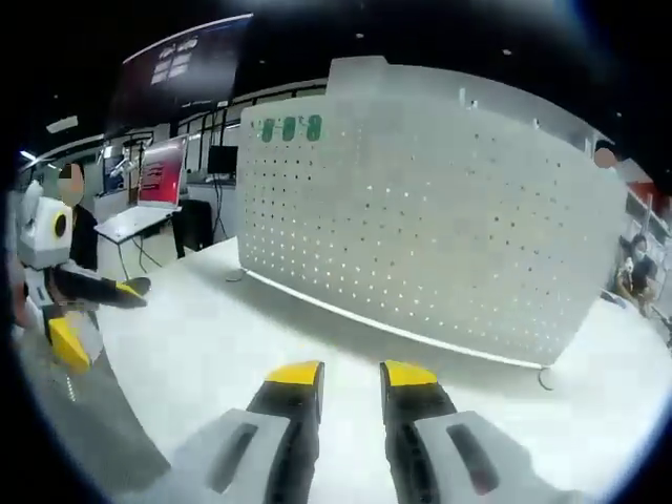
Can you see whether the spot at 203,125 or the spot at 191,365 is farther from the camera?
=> The spot at 203,125
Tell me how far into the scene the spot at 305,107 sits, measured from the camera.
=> 29.4 cm
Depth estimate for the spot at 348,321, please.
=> 38.5 cm
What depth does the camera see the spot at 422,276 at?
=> 31.4 cm
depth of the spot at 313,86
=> 288.2 cm
